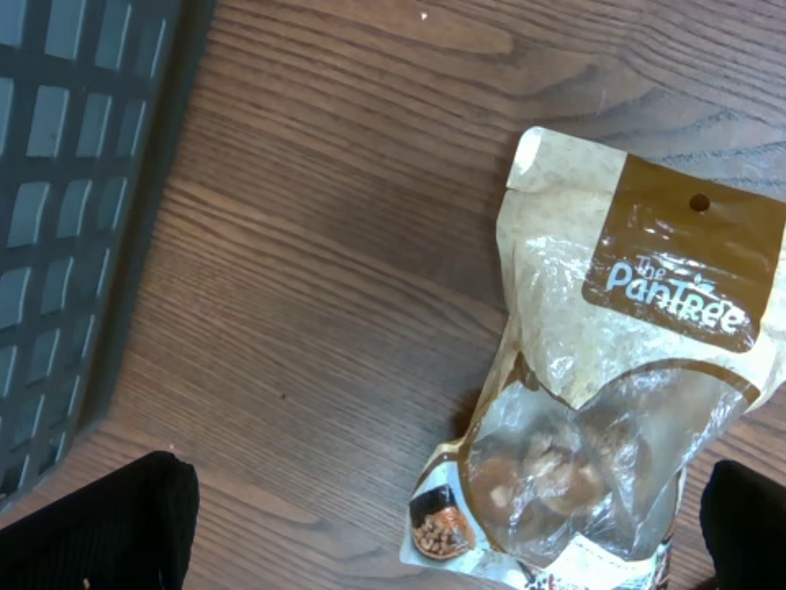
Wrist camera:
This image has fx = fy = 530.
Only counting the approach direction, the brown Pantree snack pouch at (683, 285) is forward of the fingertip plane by 12.2 cm.
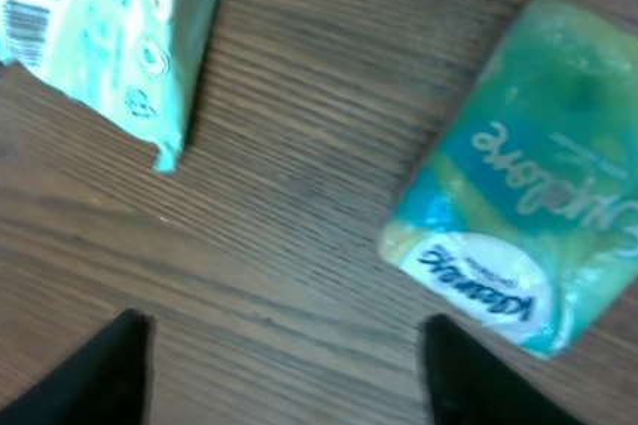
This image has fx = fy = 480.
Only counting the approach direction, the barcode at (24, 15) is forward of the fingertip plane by 7.9 cm.
